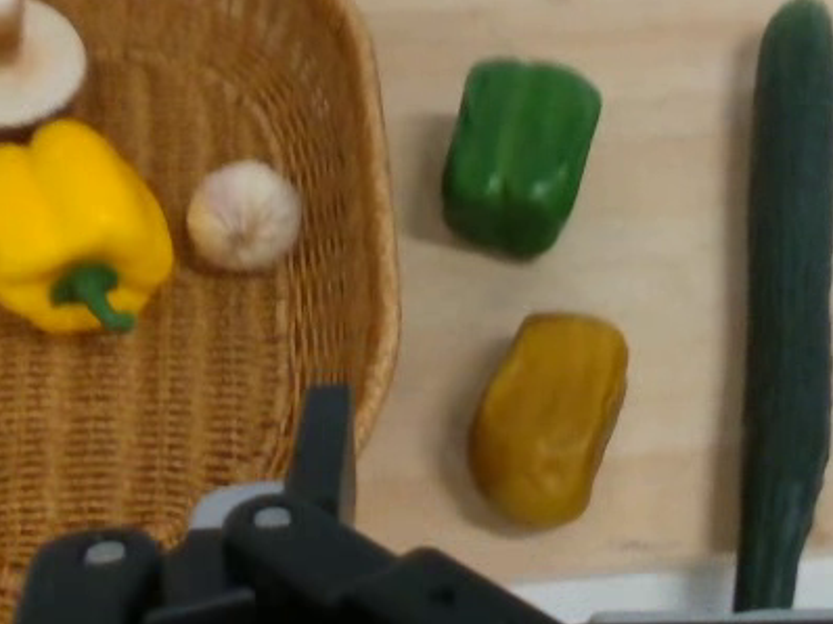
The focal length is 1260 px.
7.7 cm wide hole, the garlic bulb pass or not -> Yes.
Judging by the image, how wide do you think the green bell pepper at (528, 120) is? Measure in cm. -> The green bell pepper at (528, 120) is approximately 5.8 cm in width.
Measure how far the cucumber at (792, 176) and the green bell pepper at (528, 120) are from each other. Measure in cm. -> The distance separating the cucumber at (792, 176) and the green bell pepper at (528, 120) is roughly 12.3 cm.
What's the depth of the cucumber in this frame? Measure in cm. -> The cucumber appears at a camera distance of 57.1 cm.
